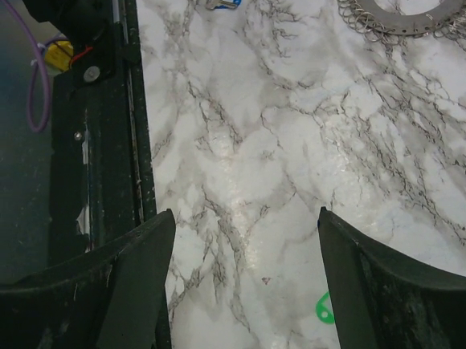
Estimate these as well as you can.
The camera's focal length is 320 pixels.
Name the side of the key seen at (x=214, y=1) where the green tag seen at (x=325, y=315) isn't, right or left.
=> left
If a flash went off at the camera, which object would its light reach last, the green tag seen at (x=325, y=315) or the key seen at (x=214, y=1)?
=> the key
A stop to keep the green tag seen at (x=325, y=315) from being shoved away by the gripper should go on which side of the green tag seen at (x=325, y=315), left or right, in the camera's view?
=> right
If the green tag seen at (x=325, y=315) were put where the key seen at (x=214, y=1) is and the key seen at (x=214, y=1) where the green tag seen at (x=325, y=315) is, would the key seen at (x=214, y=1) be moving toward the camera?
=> yes
